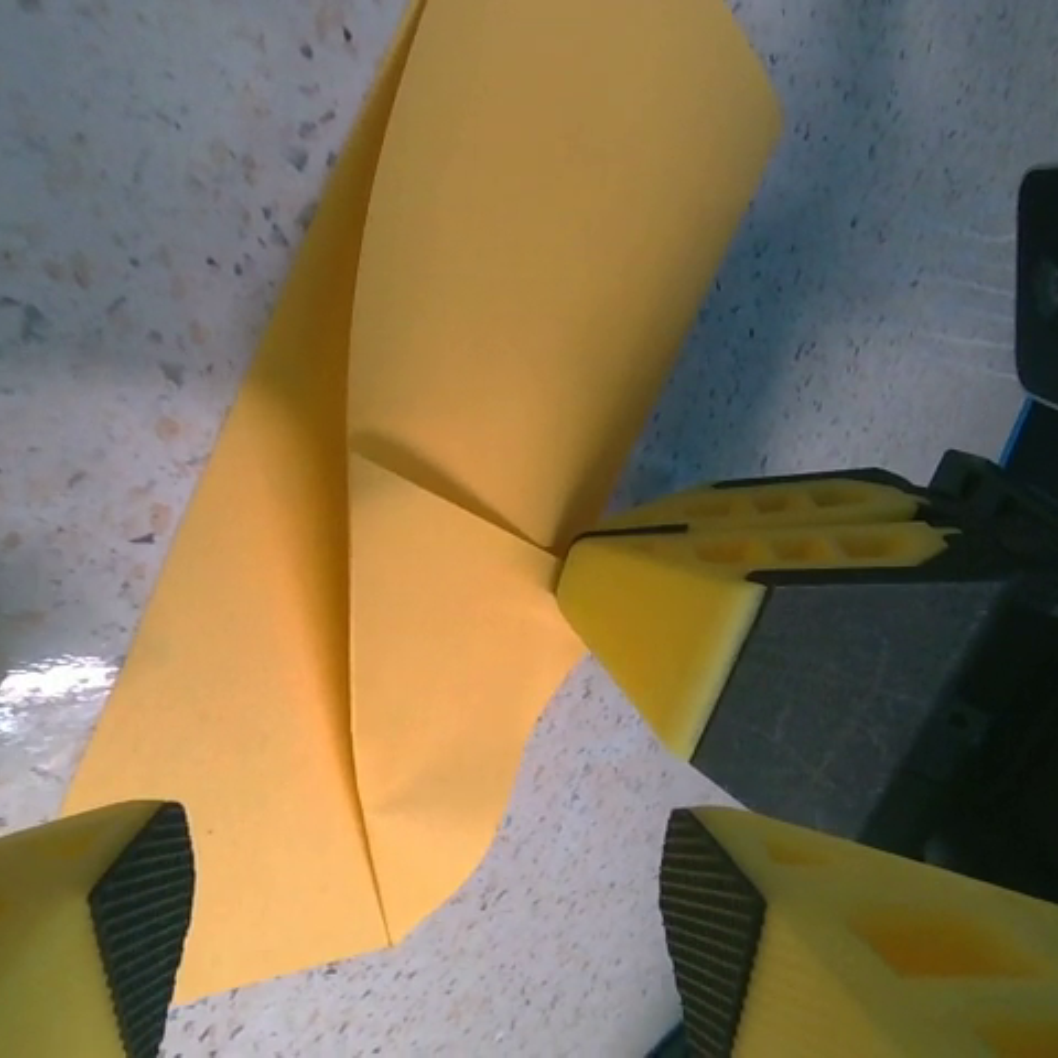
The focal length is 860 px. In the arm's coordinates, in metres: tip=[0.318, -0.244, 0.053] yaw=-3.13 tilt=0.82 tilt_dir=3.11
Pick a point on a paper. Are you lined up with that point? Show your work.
Paper: pixel (353, 651)
Where the gripper would land, going straight down: (200, 673)
Error right in the image ≈ 0.028 m
Error up in the image ≈ -0.010 m, ignoring height (the point only appears above the landing spot because of the viewpoint)
Image right, in the arm's axes = (cos(yaw), sin(yaw)) = (cos(-3.13), sin(-3.13)) = (-1.000, -0.012)
Image up, in the arm's axes = (-sin(yaw), cos(yaw)) = (0.012, -1.000)
Move = error right × image right + error up × image up = 0.028 × (-1.000, -0.012) + (-0.010) × (0.012, -1.000) = (-0.028, 0.010) m
New position = tip + move = (0.318, -0.244) + (-0.028, 0.010) = (0.290, -0.234) m
Distance to move = √((-0.028)² + 0.010²) = 0.030 m
Lined up (within 0.02 m)? 0.030 ≥ 0.02, so no
